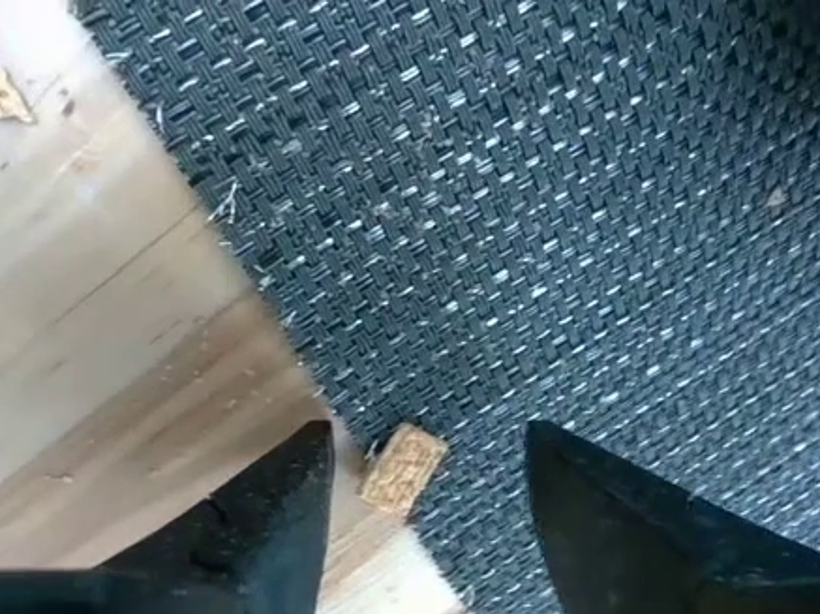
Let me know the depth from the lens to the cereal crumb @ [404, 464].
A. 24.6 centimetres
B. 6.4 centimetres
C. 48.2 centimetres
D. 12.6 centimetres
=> D
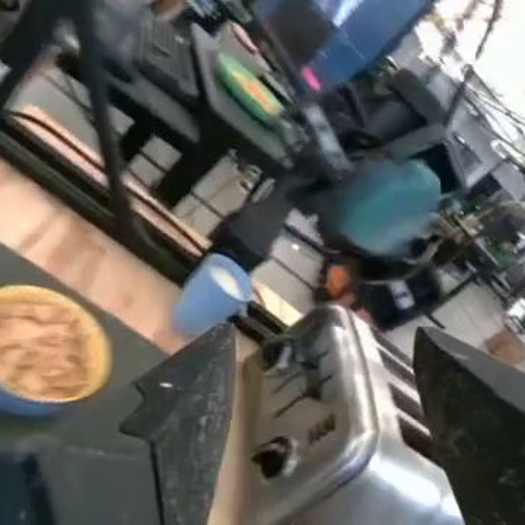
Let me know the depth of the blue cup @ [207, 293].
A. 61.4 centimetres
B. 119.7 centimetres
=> A
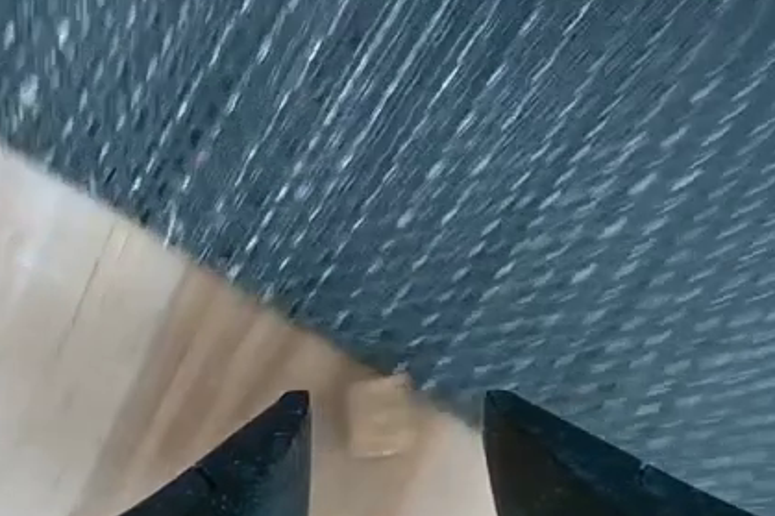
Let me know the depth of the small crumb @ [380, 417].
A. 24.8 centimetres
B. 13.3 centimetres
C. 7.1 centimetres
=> B
